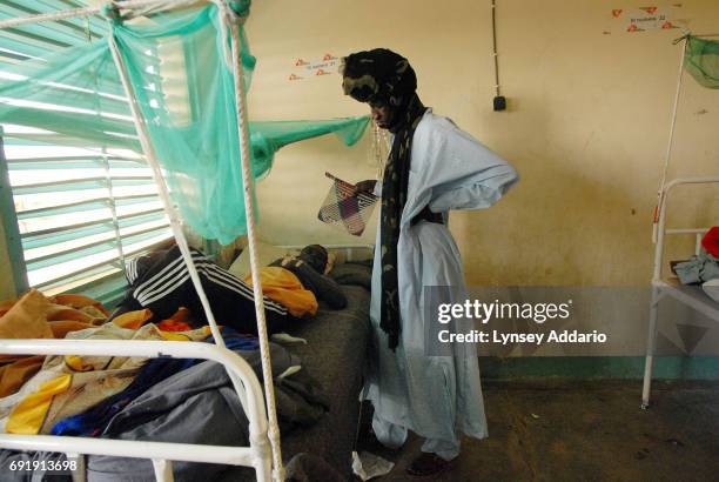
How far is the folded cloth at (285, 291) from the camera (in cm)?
148.1
